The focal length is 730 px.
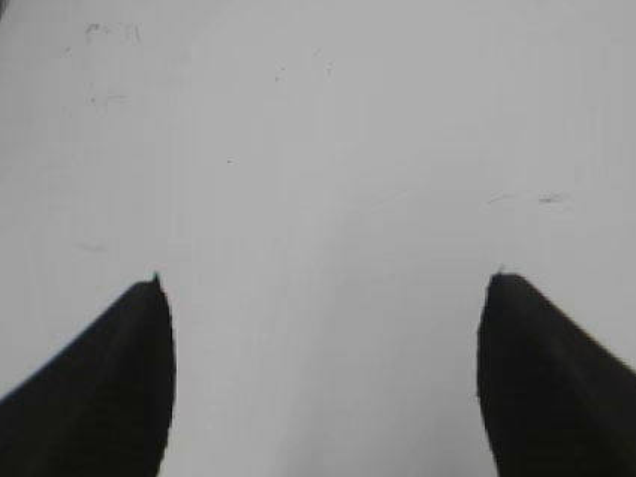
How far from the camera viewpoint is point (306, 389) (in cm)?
33.3

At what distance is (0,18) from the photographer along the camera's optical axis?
0.436m

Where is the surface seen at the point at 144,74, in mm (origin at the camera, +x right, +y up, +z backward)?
(-99, 94, -418)

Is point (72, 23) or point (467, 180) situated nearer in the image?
point (467, 180)

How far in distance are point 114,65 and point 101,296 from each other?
14.5 cm

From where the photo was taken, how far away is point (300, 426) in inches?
12.79

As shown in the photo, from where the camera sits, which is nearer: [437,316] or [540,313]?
[540,313]

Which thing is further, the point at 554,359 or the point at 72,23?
the point at 72,23

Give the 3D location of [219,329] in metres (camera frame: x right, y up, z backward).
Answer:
(-0.046, -0.042, -0.346)

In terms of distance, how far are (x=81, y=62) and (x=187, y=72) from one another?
0.061 metres

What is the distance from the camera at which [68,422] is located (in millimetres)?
80

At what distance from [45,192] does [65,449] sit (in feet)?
1.076

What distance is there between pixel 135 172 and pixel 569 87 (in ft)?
0.812

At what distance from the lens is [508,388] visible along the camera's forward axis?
0.354 feet

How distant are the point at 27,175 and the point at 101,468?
32.8cm

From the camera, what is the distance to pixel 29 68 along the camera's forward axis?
0.419 m

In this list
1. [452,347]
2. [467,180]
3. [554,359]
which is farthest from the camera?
[467,180]

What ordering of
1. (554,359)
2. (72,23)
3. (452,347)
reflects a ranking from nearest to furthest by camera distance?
(554,359), (452,347), (72,23)

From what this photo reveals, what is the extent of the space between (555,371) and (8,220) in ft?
1.107

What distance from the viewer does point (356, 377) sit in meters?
0.335

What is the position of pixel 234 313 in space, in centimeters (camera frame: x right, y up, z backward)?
(-3.9, -3.5, -34.9)

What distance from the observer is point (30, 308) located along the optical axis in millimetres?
350

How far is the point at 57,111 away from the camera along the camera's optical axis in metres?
0.405
